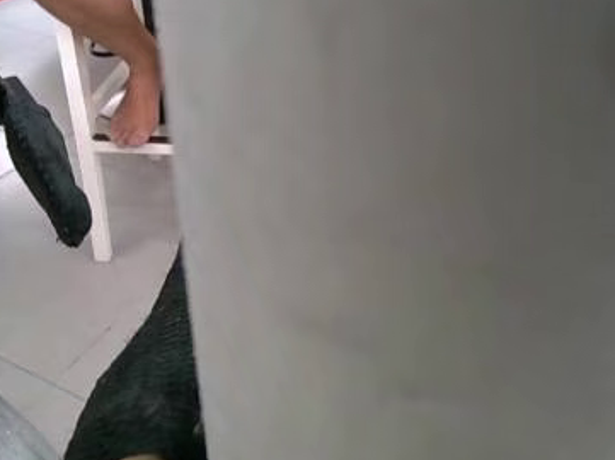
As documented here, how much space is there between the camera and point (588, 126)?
4.3 cm

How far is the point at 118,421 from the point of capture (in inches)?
2.69

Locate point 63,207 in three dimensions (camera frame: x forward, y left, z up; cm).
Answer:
(27.6, 9.7, 0.9)

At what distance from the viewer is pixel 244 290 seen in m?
0.056

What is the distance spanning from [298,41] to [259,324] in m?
0.023

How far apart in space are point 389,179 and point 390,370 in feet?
0.048

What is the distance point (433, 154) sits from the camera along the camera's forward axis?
1.79 inches

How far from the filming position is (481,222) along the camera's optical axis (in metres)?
0.046

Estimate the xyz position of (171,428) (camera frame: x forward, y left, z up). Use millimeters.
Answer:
(68, 13, -19)

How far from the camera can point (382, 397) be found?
5.3cm

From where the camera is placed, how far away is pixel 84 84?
3.635 feet

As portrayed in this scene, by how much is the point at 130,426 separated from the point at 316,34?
42mm

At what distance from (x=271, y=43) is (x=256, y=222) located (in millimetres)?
14

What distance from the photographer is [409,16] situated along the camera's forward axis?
4.3cm

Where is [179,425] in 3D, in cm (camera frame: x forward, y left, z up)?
(6.8, 1.2, -1.8)

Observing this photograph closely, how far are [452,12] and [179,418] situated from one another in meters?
0.046

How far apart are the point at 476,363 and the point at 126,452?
0.035m

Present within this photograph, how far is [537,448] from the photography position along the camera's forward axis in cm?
5.3
